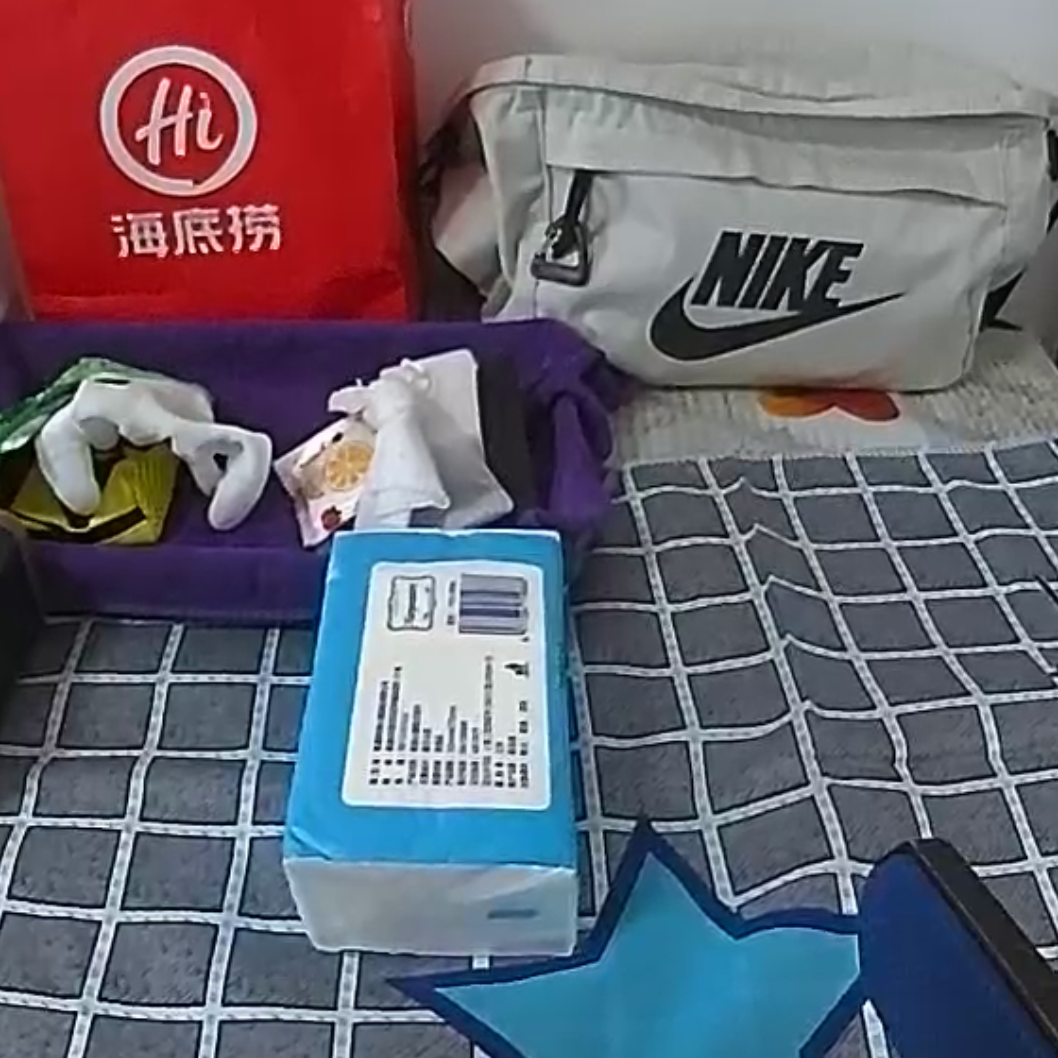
**If a hand at the photo's centre reaches for the purple cloth at 265,376, does it go left or right?
A. left B. right**
A. left

**Would the centre of the photo get closer to the purple cloth at 265,376 if the purple cloth at 265,376 were nudged slightly leftward?
A. yes B. no**
B. no

